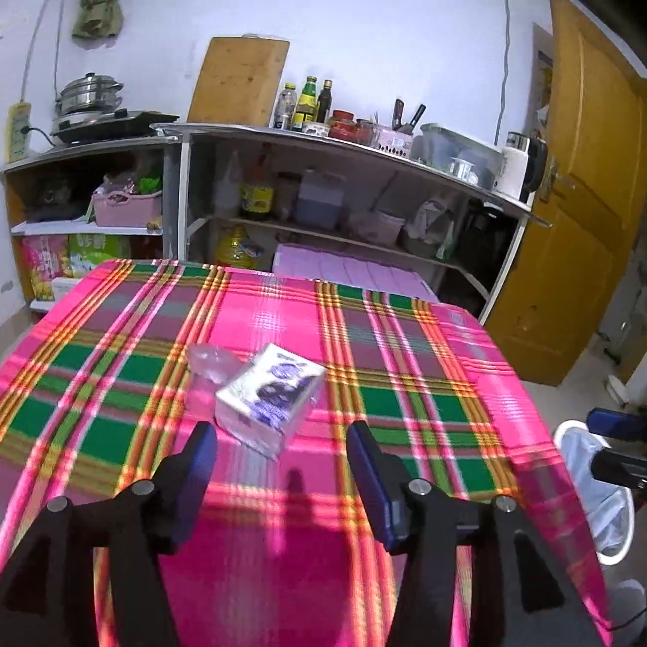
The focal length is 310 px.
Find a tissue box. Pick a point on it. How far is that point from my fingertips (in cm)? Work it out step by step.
Where the fingertips would meet: at (283, 427), depth ≈ 13.1 cm
Tissue box: at (266, 403), depth ≈ 19.2 cm
Ahead = object depth - fingertip depth = 19.2 - 13.1 = 6.1 cm
Right of the fingertips ≈ -1.1 cm
Down from the fingertips ≈ 0.0 cm
Distance = √(ahead² + right² + down²) = √(6.1² + (-1.1)² + 0.0²) = 6.2 cm
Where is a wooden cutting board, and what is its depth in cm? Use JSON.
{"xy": [222, 99], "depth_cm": 82.7}
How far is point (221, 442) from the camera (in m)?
0.204
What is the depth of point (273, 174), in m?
0.974
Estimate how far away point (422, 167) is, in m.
0.631
